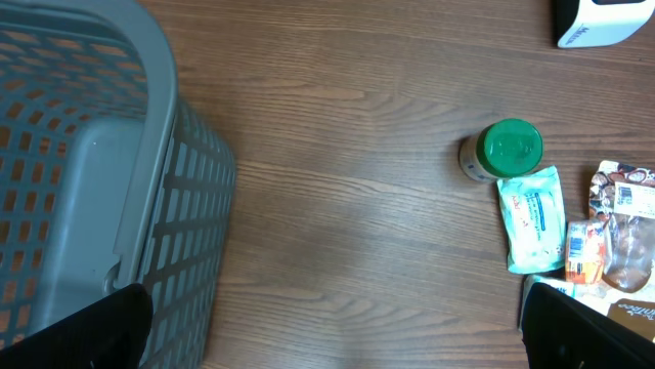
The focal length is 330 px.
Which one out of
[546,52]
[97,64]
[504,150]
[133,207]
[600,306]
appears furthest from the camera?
[546,52]

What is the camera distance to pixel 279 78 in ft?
1.569

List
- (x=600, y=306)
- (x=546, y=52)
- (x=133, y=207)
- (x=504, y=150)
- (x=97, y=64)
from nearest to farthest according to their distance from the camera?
(x=133, y=207), (x=97, y=64), (x=504, y=150), (x=600, y=306), (x=546, y=52)

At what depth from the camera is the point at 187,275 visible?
0.311 metres

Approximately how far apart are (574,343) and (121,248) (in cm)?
20.4

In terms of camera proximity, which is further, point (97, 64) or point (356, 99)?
point (356, 99)

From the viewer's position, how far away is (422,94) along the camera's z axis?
46.5cm

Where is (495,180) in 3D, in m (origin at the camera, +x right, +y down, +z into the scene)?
(0.211, -0.006, 0.417)

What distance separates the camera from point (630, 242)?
40.8 cm

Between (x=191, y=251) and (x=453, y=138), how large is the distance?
35.8cm

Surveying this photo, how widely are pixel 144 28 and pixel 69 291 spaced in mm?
433

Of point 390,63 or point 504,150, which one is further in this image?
point 390,63

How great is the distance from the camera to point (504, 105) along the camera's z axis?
18.02 inches

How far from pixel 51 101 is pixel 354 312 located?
1.463 ft

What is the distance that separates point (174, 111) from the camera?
0.197 m

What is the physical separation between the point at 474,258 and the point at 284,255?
25.8 centimetres

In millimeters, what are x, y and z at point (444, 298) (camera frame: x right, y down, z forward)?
(155, 151, 443)

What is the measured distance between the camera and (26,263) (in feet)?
1.373

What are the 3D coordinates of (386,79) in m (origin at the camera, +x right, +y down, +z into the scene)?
(0.082, -0.150, 0.469)

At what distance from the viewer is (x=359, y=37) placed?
47.6 centimetres

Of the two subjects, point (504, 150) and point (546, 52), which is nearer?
point (504, 150)

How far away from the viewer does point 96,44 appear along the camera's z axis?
0.242 metres

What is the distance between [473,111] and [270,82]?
0.288 m
